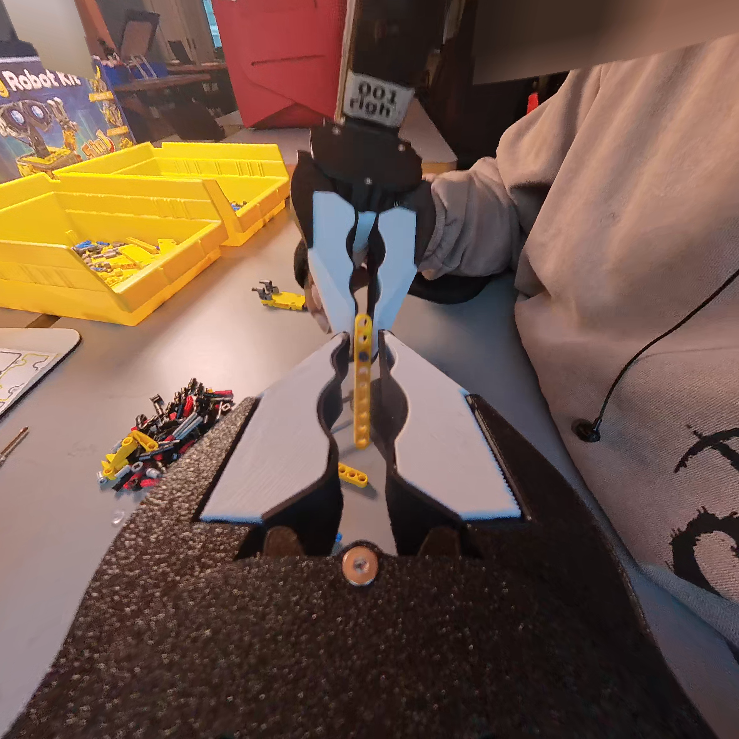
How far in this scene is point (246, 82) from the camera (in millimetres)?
831

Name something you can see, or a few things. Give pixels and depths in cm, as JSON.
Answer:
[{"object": "short yellow beam", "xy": [351, 474], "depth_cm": 22.9}, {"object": "grey table", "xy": [239, 351], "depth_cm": 33.3}, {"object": "small assembly", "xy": [280, 298], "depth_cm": 39.0}, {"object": "blue pin", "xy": [361, 355], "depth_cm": 15.3}]

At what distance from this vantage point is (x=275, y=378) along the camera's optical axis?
0.305 m

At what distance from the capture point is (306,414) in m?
0.090

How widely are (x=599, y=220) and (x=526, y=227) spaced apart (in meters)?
0.169

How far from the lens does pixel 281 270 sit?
456 millimetres

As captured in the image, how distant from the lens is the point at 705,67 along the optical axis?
0.541 ft

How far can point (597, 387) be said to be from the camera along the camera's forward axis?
20.7cm

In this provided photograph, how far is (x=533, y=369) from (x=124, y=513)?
1.176 feet

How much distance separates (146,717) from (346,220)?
7.64 inches

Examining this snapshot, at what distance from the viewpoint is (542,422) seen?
10.24 inches

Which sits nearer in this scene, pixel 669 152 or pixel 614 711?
pixel 614 711

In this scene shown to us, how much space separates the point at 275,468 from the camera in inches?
2.89

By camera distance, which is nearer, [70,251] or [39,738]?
[39,738]

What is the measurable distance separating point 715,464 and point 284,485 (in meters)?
0.204

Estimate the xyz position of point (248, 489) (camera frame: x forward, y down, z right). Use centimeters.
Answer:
(6.9, 2.7, -2.7)

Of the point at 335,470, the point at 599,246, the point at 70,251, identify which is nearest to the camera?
the point at 335,470

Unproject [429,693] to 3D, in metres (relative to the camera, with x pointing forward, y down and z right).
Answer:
(0.040, 0.041, 0.008)
